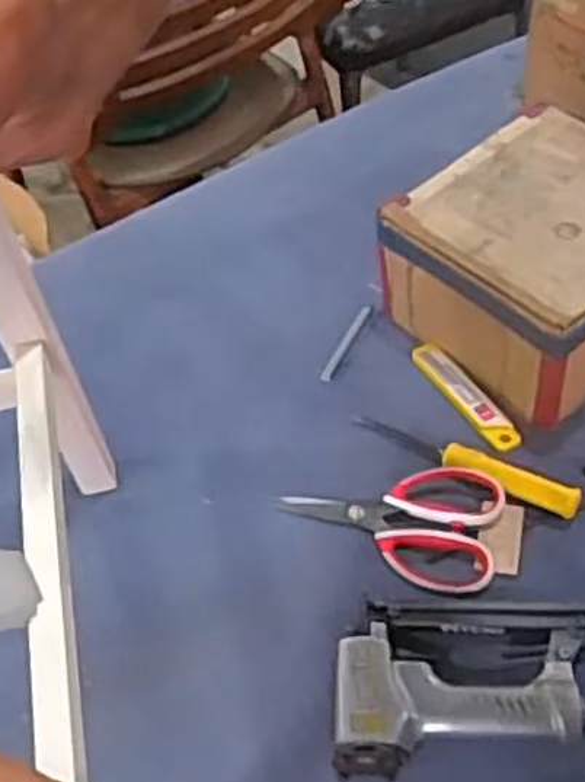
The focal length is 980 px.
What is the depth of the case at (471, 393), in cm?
88.0
